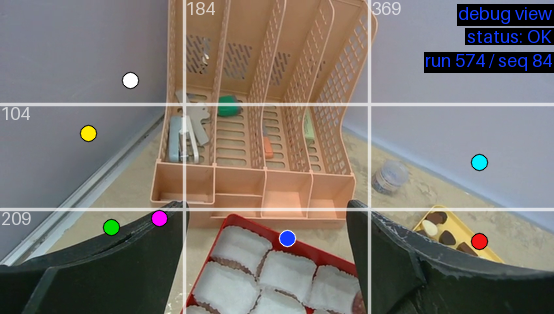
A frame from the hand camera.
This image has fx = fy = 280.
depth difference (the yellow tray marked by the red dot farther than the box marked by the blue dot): 0.168 meters.
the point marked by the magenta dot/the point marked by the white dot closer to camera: The point marked by the magenta dot.
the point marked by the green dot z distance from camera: 0.413 meters.
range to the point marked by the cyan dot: 0.668 meters.
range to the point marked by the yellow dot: 0.441 meters.
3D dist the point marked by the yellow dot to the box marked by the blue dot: 0.354 meters.
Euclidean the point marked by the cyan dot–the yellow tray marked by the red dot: 0.189 meters.
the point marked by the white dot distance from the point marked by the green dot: 0.250 meters.
